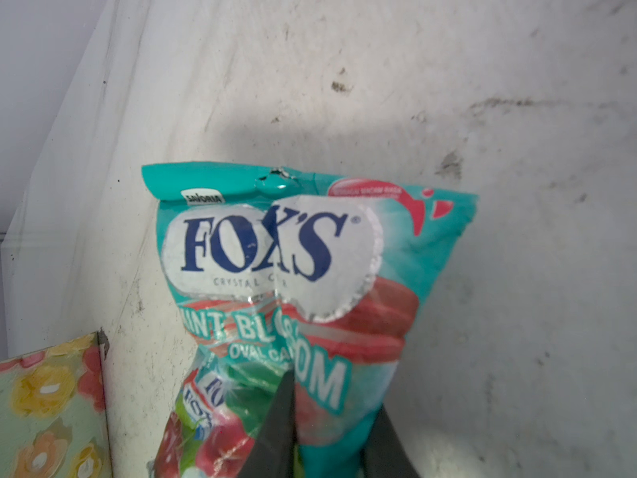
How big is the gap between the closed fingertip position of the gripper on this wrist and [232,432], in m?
0.039

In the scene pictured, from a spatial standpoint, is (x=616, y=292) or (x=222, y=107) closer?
(x=616, y=292)

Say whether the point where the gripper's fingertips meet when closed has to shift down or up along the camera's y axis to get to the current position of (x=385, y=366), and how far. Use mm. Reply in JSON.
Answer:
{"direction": "up", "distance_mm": 20}

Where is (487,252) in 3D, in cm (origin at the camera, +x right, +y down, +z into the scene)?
(5.3, 0.4, 8.2)

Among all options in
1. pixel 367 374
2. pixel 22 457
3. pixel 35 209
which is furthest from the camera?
pixel 35 209

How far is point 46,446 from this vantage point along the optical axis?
21.8 cm

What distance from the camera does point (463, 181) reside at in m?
0.086

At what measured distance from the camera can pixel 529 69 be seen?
7.5 cm

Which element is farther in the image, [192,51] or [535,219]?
[192,51]

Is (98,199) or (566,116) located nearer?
(566,116)

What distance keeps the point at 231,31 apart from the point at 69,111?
29.0 centimetres

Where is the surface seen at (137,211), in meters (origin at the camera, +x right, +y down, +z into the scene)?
(-0.144, -0.021, 0.215)

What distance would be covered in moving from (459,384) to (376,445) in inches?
1.60

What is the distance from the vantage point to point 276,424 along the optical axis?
0.071 m

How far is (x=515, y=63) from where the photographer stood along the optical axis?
0.077m

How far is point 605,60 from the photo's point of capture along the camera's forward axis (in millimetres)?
67

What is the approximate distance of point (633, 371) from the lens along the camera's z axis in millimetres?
66

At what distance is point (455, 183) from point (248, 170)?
71 millimetres

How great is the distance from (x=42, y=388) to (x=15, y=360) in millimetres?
30

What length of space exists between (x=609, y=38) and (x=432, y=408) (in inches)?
4.40

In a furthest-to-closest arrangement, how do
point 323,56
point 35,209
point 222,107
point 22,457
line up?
point 35,209, point 22,457, point 222,107, point 323,56

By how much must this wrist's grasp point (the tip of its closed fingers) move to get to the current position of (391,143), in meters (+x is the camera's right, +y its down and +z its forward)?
(0.025, -0.082, 0.002)

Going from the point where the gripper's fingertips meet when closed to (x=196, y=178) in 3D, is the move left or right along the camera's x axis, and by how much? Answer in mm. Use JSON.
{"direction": "left", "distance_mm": 48}

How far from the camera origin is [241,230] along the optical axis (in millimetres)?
87

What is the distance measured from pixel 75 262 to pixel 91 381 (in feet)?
0.408

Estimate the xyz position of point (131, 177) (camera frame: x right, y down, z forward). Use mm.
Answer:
(-152, -47, 220)

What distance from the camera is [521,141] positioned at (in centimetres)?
7.7
